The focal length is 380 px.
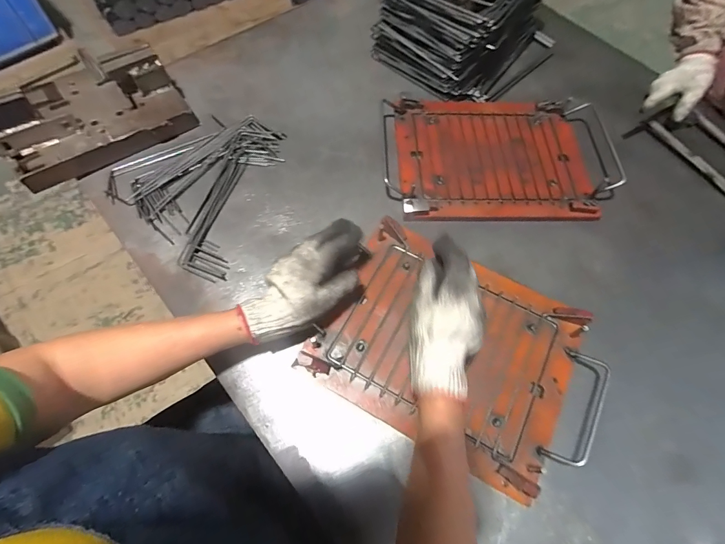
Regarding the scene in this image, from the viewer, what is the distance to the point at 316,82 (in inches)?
27.36

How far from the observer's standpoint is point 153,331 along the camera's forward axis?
383 millimetres

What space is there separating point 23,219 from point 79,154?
114.9cm

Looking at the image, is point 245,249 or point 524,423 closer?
point 524,423

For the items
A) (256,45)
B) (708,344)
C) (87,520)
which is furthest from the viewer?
(256,45)

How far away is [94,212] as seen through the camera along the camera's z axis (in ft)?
4.563

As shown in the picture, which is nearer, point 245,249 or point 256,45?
point 245,249

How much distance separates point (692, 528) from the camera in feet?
1.352

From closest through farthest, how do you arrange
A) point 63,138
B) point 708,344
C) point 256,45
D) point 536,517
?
point 536,517 → point 708,344 → point 63,138 → point 256,45

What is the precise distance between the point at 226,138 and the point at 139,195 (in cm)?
15.9

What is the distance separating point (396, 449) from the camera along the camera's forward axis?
1.433 feet

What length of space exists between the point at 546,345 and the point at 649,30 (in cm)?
251.6

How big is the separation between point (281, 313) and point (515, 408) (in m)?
0.298

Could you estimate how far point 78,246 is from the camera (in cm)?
134.3

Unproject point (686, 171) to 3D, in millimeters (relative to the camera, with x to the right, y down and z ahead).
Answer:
(544, -169, 632)

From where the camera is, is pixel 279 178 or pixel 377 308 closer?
pixel 377 308

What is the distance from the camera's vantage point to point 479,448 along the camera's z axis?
16.97 inches

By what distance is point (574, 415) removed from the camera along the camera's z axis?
0.445 m

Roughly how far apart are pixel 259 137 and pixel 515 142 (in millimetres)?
430

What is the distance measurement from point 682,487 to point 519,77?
683mm

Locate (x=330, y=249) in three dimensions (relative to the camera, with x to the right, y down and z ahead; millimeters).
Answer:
(-38, -27, 443)

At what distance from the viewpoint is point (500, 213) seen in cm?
57.0

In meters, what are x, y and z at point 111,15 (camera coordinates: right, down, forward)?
(-1.071, -1.096, 1.605)
